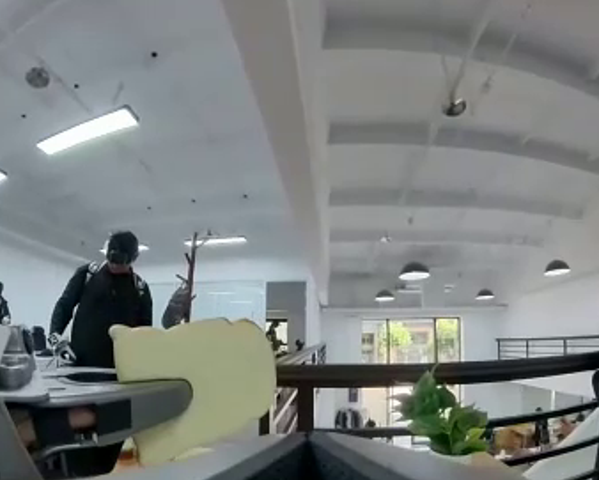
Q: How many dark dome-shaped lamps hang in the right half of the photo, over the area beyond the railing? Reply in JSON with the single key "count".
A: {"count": 4}
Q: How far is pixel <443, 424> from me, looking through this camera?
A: ~1.4 feet.
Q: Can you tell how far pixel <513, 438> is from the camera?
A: ~13.4 feet.
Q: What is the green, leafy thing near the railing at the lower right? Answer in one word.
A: Plant
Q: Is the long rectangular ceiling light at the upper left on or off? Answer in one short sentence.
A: The ceiling light is on.
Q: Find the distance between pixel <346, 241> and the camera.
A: ~19.0 feet.
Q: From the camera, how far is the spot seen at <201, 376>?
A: ~0.6 feet.
